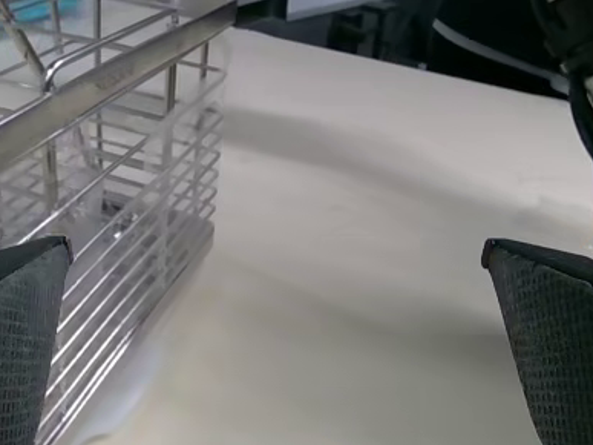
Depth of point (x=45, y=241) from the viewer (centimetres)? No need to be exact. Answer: 10 centimetres.
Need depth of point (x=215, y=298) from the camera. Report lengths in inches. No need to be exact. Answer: 12 inches, roughly.
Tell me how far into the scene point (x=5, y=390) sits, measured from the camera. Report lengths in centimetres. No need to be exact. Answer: It's about 7 centimetres away.
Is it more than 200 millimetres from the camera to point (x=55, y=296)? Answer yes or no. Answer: No
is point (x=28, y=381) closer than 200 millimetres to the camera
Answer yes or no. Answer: Yes
